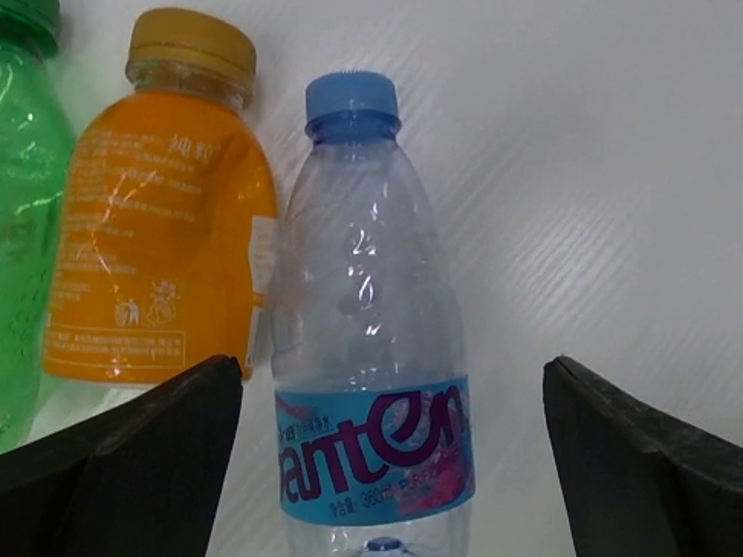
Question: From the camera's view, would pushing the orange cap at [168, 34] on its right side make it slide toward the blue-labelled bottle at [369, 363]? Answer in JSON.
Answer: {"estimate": "no"}

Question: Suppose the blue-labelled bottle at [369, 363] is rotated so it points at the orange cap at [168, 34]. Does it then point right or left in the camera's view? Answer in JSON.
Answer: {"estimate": "left"}

